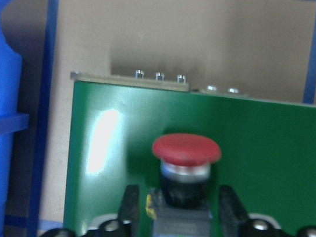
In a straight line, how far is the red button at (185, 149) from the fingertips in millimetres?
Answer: 30
